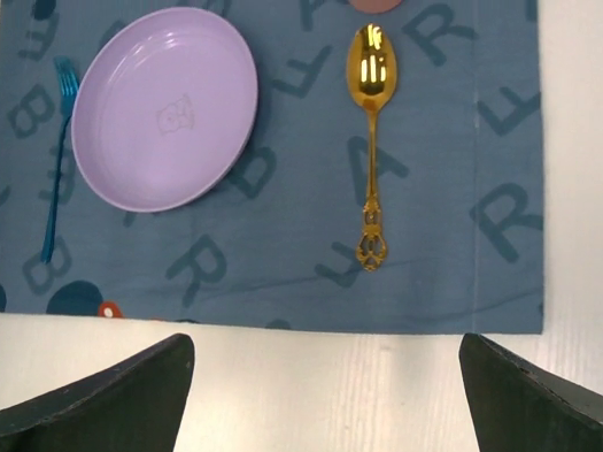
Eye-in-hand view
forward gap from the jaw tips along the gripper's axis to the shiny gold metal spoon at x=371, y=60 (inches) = 12
